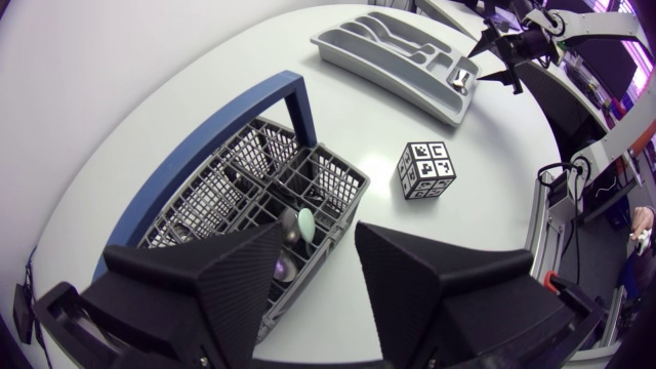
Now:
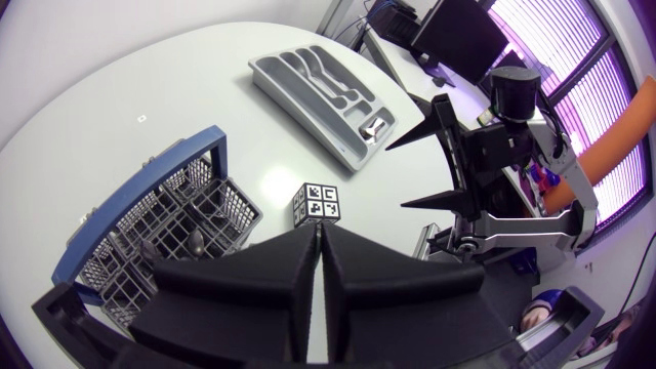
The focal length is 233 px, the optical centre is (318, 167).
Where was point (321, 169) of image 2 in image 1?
[420, 131]
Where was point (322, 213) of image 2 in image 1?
[435, 174]
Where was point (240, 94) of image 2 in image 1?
[312, 74]
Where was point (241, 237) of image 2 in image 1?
[346, 212]
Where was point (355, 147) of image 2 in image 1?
[448, 100]
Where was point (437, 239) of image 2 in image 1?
[555, 186]
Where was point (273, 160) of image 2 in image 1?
[365, 129]
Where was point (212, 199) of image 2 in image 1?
[303, 172]
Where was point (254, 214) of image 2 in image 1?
[359, 181]
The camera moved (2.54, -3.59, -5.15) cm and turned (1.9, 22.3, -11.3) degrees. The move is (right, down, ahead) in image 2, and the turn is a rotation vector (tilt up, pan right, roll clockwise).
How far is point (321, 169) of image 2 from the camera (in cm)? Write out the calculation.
In image 1: (420, 131)
Lens distortion: too large to triangulate
Depth by eye ≈ 48.5 cm
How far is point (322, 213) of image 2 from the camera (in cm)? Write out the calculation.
In image 1: (435, 174)
Lens distortion: too large to triangulate
Depth by eye ≈ 36.1 cm
